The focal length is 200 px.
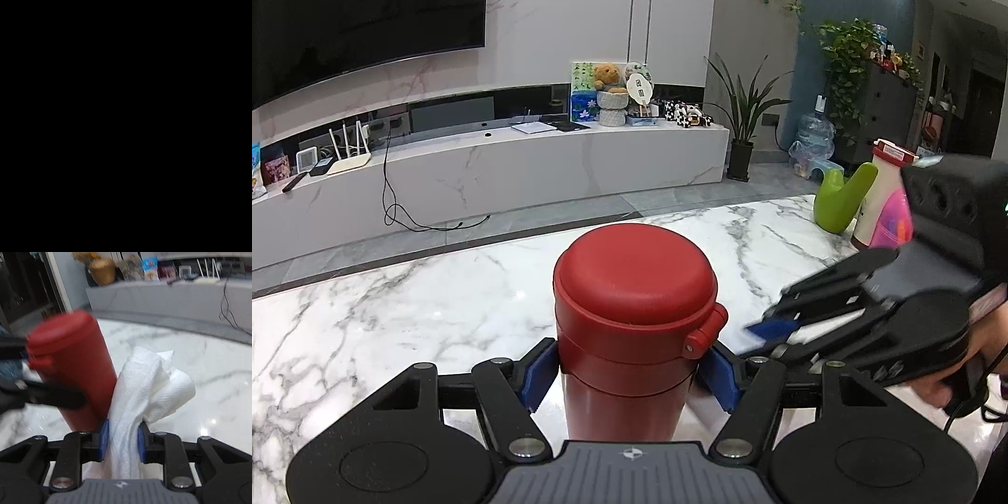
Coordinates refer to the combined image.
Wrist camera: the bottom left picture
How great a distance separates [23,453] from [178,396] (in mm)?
110

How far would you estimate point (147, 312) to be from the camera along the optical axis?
6.201 ft

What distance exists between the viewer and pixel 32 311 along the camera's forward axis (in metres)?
2.85

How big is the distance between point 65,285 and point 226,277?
6.681 ft

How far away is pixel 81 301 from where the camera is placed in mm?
2663

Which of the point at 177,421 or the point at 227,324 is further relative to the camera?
the point at 227,324

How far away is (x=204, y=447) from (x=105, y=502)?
52 mm

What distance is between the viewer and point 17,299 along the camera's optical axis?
2647 mm

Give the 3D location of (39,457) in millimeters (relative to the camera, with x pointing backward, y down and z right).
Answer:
(-74, 33, -35)

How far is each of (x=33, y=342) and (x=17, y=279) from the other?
10.564 feet

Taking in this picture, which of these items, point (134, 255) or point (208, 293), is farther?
point (134, 255)

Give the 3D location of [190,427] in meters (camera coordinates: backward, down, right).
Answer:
(-0.258, 0.067, 0.086)

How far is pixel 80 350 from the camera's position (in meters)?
0.14

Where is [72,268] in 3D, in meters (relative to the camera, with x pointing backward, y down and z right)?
(-2.391, -1.464, -0.718)

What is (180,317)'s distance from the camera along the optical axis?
1633 mm

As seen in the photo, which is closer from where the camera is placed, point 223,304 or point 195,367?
point 195,367

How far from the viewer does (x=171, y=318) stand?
169.0 cm

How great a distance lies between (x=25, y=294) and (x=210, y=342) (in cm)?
309.9

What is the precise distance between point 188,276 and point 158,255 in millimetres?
408

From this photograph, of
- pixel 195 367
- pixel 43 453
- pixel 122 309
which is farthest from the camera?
pixel 122 309

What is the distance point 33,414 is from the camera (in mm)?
366

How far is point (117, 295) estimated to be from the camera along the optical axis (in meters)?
2.09

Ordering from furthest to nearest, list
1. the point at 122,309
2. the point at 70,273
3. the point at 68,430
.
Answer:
the point at 70,273, the point at 122,309, the point at 68,430
